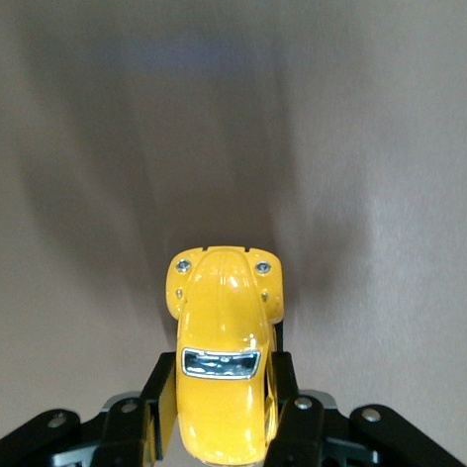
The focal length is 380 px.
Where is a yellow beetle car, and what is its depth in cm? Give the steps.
Location: (224, 289)
Endpoints: (176, 356), (270, 356)
Size in pixels = 270 − 176 = 94 px
Real size ≈ 3.3 cm
Depth = focal length × real size / size in pixels = 380 × 3.3 / 94 = 13.3 cm
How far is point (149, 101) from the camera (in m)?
0.144
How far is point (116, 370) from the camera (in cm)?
18.0
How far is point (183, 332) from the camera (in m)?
0.136
